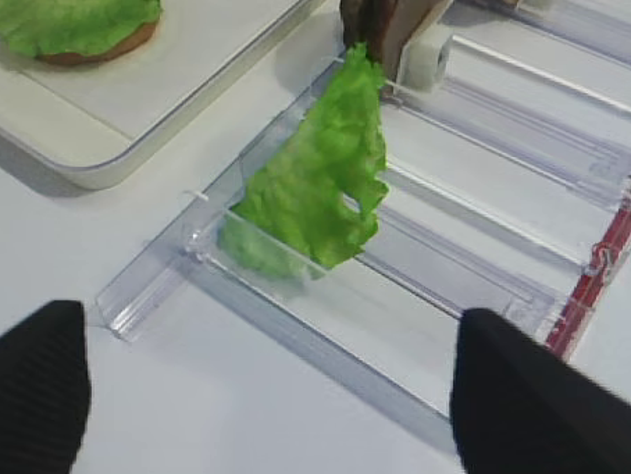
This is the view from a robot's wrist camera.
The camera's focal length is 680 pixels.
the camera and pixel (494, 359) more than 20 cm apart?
no
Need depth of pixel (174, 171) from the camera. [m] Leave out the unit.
0.372
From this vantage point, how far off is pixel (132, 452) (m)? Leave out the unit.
0.286
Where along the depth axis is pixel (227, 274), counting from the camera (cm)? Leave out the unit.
33.5
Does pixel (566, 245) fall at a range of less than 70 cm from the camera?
yes
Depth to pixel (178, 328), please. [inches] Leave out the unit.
12.5
